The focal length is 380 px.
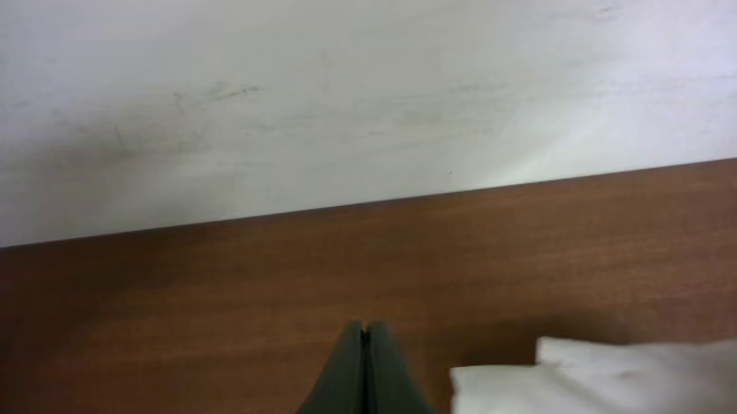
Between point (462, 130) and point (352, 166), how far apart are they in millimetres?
112

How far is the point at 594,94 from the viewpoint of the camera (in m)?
0.331

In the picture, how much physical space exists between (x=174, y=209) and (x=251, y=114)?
17.2 centimetres

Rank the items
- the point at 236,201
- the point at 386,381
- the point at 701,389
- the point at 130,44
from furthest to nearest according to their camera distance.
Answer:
1. the point at 236,201
2. the point at 701,389
3. the point at 130,44
4. the point at 386,381

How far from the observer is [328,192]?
1.351 ft

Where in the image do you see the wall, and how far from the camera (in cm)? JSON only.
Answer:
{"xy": [347, 92], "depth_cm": 30.3}

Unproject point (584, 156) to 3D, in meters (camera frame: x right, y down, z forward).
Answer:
(0.233, -0.055, 0.404)

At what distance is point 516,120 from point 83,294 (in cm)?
48.0

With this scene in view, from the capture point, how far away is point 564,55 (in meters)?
0.294

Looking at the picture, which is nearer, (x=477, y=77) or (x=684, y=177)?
(x=477, y=77)

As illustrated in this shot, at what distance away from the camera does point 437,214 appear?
16.47 inches

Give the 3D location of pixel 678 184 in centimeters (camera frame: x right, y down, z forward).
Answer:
(34.7, -2.6, 41.6)

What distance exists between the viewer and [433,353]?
0.337 m

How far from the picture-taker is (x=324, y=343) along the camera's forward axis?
0.350 m

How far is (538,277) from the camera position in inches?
14.53

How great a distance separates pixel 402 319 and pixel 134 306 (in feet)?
0.912

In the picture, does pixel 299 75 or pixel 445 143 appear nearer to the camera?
pixel 299 75

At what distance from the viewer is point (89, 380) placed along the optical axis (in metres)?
0.348
